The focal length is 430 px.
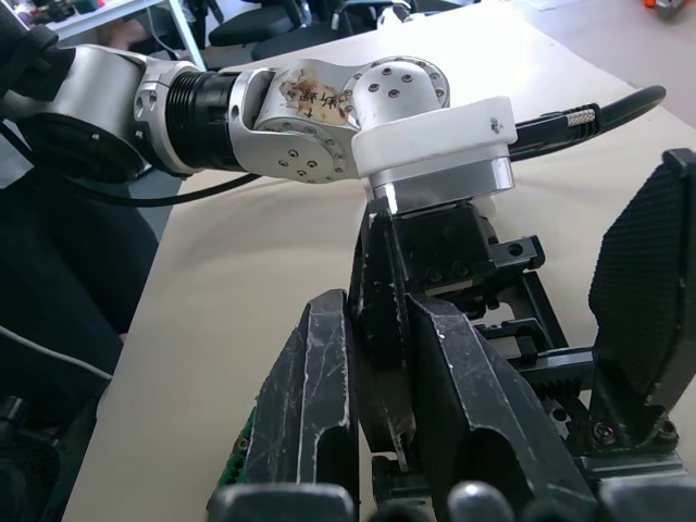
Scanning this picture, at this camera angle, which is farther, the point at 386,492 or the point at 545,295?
the point at 545,295

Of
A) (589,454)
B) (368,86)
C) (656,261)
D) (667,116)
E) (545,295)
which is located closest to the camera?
(656,261)

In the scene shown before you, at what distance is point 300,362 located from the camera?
6.8cm

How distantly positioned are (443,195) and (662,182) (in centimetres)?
5.3

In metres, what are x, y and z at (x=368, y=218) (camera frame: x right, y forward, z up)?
(0.004, 0.093, 0.008)

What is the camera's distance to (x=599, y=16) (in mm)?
448

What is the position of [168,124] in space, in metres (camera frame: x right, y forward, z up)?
(-0.103, 0.241, 0.075)

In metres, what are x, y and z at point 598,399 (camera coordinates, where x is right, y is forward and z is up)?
(0.060, 0.102, -0.034)

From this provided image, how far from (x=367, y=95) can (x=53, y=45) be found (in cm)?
18.8

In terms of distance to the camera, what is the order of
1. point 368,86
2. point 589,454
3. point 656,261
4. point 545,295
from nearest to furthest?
point 656,261, point 589,454, point 545,295, point 368,86

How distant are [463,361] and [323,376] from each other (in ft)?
0.073

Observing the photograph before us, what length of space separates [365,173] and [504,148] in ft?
0.125

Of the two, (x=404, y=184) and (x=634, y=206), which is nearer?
(x=634, y=206)

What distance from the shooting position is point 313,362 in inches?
2.64

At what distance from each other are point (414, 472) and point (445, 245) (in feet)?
0.244

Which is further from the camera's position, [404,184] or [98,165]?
[98,165]

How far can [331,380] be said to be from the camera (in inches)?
2.49

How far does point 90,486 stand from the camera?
0.640ft

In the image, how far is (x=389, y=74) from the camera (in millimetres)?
209

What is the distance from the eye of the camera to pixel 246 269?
28.0 cm

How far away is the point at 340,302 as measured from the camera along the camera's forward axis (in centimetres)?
8.3

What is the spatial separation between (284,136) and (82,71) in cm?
12.3

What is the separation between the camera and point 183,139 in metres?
0.243
